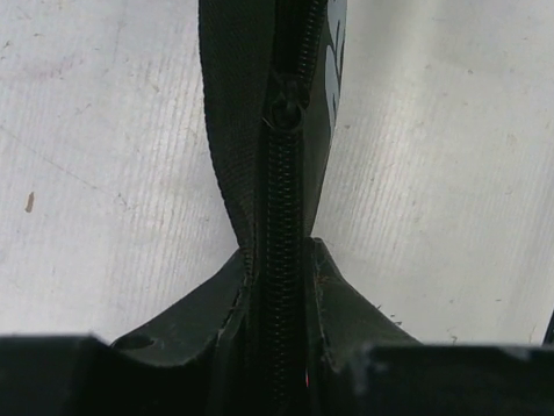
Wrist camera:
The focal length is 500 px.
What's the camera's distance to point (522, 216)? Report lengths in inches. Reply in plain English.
The camera is separated from point (522, 216) by 12.7 inches.
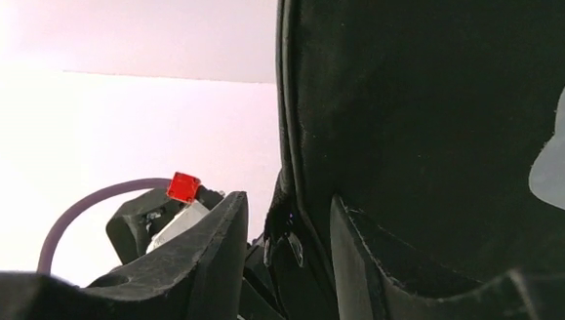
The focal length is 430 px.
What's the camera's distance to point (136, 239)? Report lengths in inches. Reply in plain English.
The camera is separated from point (136, 239) by 14.0 inches.
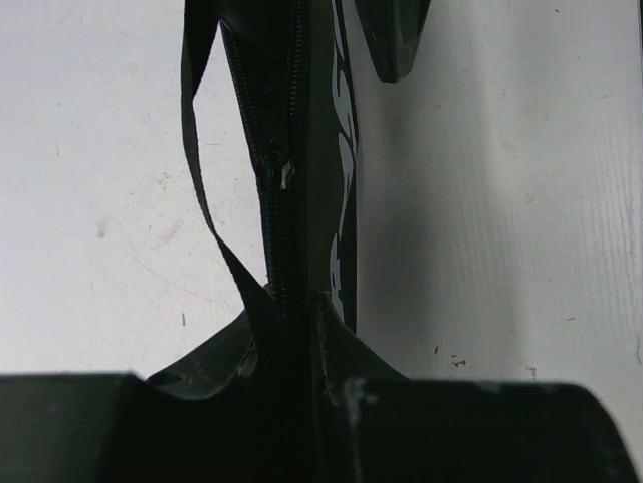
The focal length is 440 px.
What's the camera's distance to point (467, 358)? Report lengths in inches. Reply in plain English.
The camera is separated from point (467, 358) by 11.2 inches.
